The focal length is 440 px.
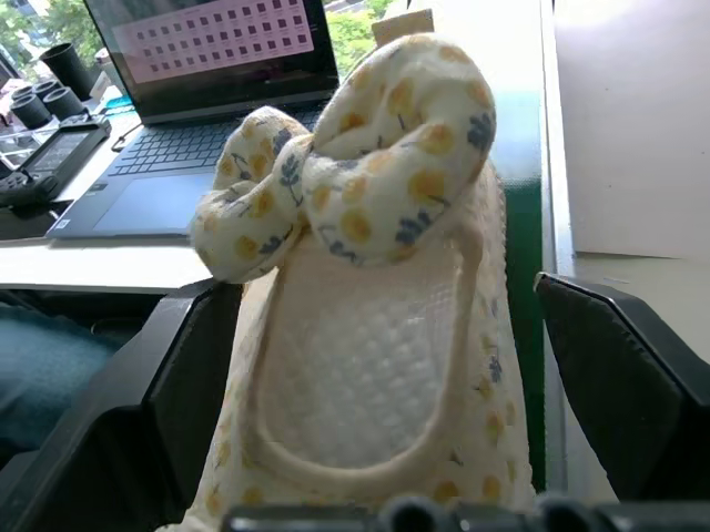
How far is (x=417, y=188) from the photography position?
0.072m

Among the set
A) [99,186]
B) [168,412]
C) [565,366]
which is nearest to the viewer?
[168,412]

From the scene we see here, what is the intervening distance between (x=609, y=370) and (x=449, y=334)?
1.12 inches

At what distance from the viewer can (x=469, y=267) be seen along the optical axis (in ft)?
0.309

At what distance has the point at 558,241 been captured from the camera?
0.143 metres

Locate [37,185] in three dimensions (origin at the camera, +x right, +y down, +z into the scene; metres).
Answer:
(-0.399, -0.102, 0.543)

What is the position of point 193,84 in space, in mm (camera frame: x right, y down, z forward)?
(-208, -235, 559)

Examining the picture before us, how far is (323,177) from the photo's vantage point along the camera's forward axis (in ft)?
0.260

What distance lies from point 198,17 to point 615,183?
18.97 inches

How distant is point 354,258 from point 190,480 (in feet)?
0.157

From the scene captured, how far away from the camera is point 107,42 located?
554 millimetres

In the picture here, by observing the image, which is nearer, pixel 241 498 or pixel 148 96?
pixel 241 498

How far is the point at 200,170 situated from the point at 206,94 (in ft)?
0.464

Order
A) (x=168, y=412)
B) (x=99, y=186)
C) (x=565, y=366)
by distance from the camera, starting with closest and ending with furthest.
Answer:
(x=168, y=412)
(x=565, y=366)
(x=99, y=186)

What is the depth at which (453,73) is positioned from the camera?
0.228 ft

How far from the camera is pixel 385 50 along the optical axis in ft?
0.258

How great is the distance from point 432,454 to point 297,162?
6.0 centimetres

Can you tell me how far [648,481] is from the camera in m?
0.066

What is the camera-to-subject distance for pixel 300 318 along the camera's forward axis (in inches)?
3.76

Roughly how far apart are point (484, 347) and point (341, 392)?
31 mm

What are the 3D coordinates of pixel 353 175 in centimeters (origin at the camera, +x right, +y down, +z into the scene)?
(0.0, -1.6, 7.6)

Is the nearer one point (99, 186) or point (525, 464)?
point (525, 464)

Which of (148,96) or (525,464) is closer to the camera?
(525,464)
